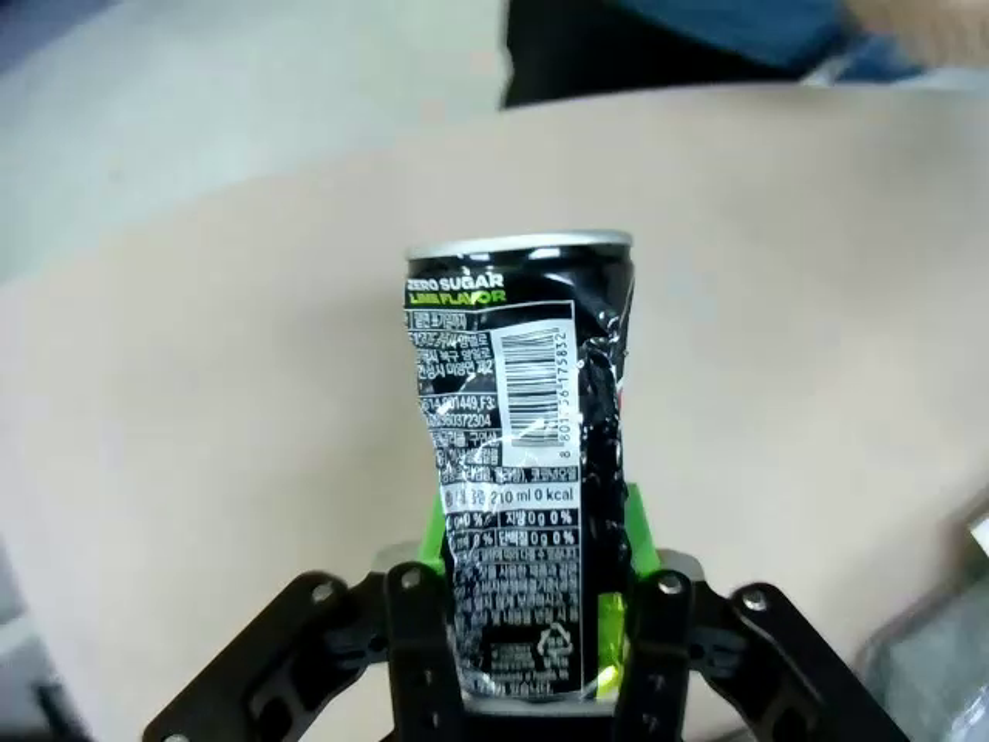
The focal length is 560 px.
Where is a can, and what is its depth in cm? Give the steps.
Location: (516, 320)
Edges: (436, 465), (621, 465)
Apparent size = 621 - 436 = 185 px
Physical size ≈ 3.9 cm
Depth = focal length × physical size / apparent size = 560 × 3.9 / 185 = 11.8 cm
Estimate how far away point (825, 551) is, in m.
0.272
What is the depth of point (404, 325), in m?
0.252
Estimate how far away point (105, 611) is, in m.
0.244
